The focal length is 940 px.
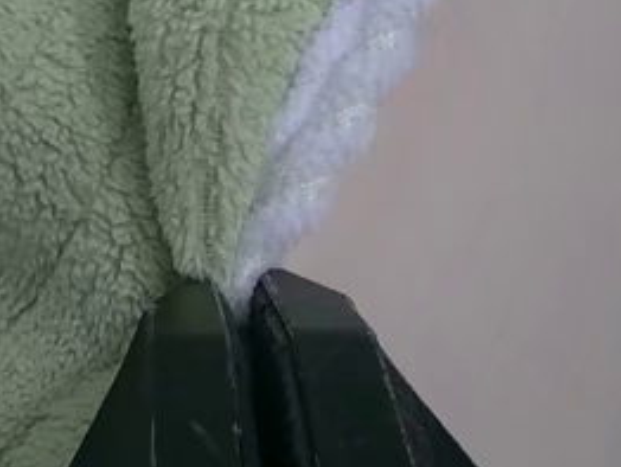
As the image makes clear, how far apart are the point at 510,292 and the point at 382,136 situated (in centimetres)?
2.0

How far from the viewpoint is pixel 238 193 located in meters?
0.09

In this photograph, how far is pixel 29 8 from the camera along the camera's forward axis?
0.300ft

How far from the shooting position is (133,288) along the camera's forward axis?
0.09 metres

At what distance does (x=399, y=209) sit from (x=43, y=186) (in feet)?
0.11

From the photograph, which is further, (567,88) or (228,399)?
(567,88)

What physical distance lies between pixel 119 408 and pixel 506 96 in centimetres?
5.0

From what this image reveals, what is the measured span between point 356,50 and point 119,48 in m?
0.02

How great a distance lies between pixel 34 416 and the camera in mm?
90

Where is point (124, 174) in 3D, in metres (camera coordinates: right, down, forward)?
(-0.018, -0.006, 0.091)

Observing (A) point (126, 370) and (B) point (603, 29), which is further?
(B) point (603, 29)

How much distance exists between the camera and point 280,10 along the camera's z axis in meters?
0.09

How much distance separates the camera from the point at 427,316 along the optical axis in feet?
0.31

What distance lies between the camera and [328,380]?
0.07 metres

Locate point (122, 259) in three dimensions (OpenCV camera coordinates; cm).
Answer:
(-1.8, 0.3, 9.0)

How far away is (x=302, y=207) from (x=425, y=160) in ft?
0.04

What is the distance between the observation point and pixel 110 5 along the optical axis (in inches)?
3.66

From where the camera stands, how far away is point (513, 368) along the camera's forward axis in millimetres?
95

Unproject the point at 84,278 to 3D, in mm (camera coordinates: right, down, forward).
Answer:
(-22, 4, 91)
